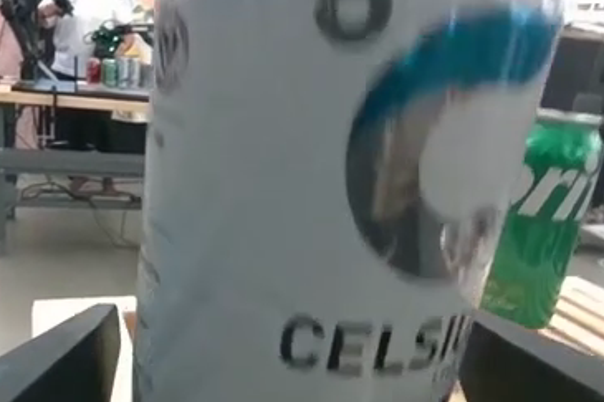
wrist cam: the tall can at pixel (330, 179) above or below the jaws' center line, how far Up: 3.9 cm.
From where this photo was taken, how far away is the tall can at pixel (330, 179)? 6.6 cm.
